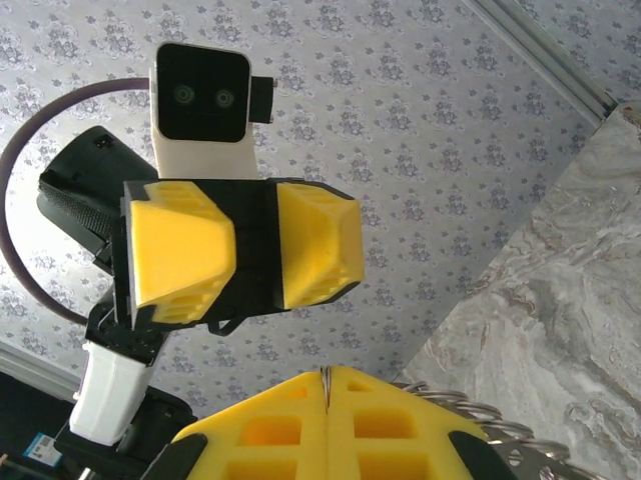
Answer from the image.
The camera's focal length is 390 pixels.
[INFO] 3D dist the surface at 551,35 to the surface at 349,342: 675 millimeters
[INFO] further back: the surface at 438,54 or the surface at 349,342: The surface at 349,342
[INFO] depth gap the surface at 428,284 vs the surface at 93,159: 576 millimeters
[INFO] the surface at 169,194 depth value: 137 millimeters
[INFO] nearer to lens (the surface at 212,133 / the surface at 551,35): The surface at 212,133
